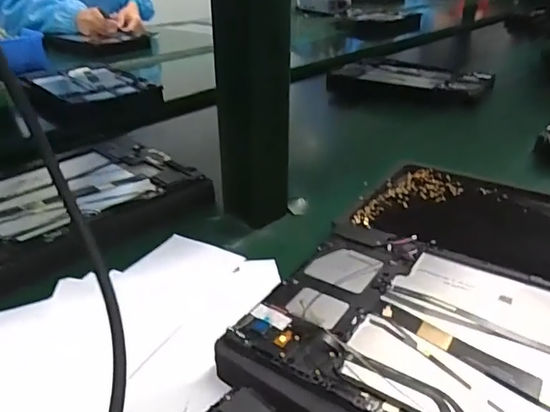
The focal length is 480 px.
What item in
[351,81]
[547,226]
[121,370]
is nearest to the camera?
[121,370]

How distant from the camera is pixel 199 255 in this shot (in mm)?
367

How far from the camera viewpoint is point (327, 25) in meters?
1.499

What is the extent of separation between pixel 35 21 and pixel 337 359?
117.2cm

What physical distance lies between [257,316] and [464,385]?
0.114 m

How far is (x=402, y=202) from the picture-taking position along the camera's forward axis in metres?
0.416

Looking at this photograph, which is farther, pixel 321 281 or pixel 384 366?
pixel 321 281

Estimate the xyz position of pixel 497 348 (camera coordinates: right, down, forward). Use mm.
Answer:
(119, 76, 256)

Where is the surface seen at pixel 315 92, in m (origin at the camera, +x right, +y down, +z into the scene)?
(0.072, -0.199, 0.840)

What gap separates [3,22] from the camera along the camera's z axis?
3.679ft

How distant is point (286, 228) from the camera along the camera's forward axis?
1.316ft

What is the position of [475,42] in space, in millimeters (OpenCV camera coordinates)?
(972, -793, 2316)

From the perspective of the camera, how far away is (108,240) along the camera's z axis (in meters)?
0.376

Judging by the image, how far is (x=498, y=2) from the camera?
2320mm

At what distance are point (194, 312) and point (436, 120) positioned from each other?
0.499 m

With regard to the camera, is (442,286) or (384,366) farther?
(442,286)

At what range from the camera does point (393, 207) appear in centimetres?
41.0

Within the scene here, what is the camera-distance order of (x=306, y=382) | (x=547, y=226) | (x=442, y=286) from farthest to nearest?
(x=547, y=226)
(x=442, y=286)
(x=306, y=382)

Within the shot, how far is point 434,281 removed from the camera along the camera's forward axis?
1.003 feet

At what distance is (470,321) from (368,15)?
1.342 m

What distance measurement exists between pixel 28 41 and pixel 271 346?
867 mm

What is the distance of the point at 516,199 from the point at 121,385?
367 mm

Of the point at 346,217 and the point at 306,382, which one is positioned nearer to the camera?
the point at 306,382
